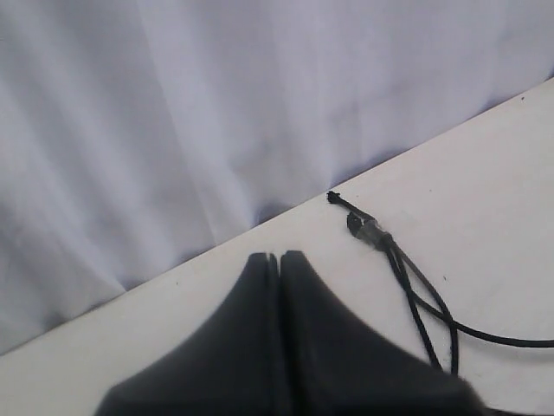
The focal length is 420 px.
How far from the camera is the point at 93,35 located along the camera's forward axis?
1.299ft

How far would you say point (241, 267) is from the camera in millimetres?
558

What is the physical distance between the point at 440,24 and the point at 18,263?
59.4 centimetres

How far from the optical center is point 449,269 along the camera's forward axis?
1.624ft

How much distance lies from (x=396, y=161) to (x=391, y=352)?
629 mm

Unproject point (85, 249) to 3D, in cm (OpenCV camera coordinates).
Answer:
(-22.0, 7.0, 49.7)

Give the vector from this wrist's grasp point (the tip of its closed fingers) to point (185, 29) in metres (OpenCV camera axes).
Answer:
(-0.092, -0.191, 0.311)

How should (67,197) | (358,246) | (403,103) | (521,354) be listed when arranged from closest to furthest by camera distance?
(521,354), (67,197), (358,246), (403,103)

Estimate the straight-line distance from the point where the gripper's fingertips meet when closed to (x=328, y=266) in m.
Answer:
0.423

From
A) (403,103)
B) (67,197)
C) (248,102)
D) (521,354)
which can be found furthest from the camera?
(403,103)

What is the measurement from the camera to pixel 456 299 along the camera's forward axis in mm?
464

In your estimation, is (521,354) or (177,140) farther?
(177,140)

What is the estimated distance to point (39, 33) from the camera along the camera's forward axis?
377mm

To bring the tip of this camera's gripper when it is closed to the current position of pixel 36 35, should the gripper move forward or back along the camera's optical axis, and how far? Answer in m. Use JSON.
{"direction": "forward", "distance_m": 0.258}

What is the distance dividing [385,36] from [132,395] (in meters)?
0.566

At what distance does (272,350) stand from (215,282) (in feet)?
1.627

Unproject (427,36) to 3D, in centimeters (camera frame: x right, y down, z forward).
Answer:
(20.6, -20.5, 58.2)

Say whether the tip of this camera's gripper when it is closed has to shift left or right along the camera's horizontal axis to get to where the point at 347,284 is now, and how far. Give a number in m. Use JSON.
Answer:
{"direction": "right", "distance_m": 0.084}

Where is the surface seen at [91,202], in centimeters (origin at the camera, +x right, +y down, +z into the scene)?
(-20.7, 1.5, 48.1)

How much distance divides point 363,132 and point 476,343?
317mm

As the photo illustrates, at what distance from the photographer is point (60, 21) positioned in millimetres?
379

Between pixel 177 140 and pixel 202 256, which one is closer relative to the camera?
pixel 177 140

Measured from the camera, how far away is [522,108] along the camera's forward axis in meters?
0.714

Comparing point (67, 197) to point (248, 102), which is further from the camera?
point (248, 102)

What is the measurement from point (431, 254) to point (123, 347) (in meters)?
0.380

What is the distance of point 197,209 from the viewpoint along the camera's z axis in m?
0.553

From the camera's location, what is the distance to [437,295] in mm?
468
